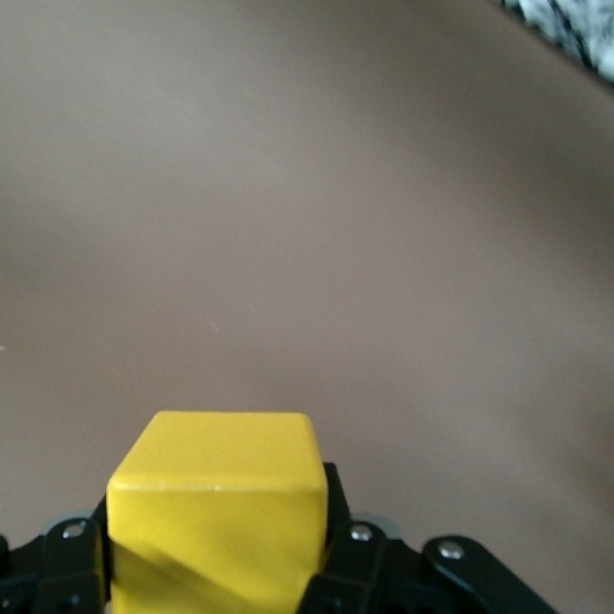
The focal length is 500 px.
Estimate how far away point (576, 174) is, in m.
0.376
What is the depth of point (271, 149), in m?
0.388
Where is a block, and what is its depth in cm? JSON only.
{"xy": [212, 505], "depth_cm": 11.8}
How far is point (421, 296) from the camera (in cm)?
39.6
